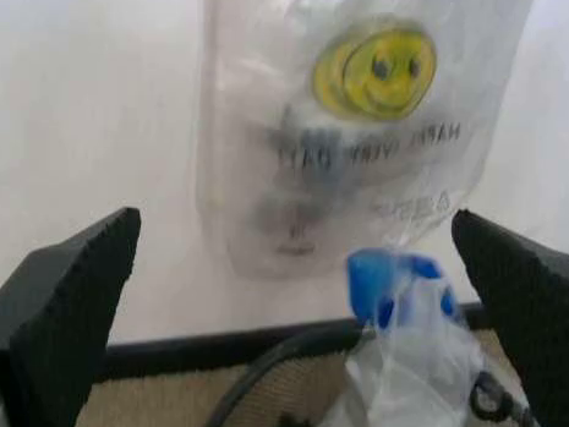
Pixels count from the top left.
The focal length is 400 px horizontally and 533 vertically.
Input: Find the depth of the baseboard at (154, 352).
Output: 53 cm
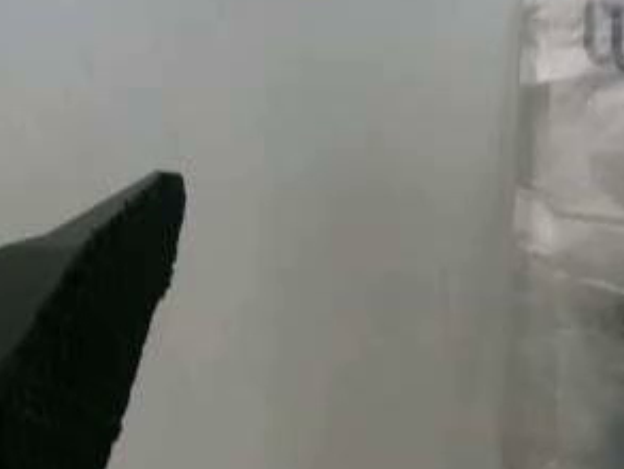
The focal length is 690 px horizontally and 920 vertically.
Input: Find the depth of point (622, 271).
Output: 44 cm
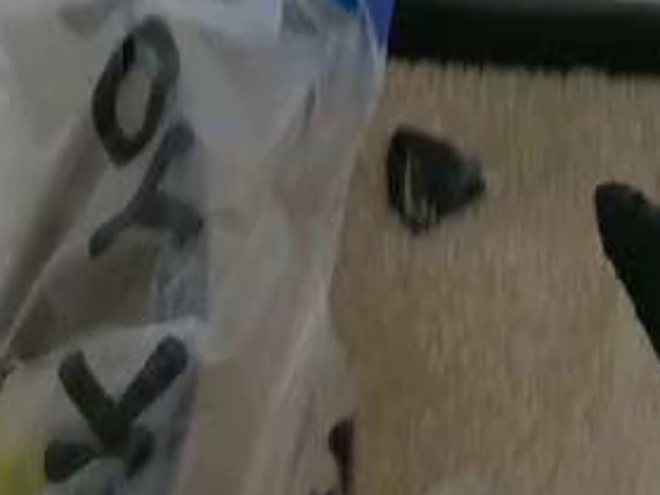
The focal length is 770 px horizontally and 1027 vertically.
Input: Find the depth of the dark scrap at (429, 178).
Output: 48 cm
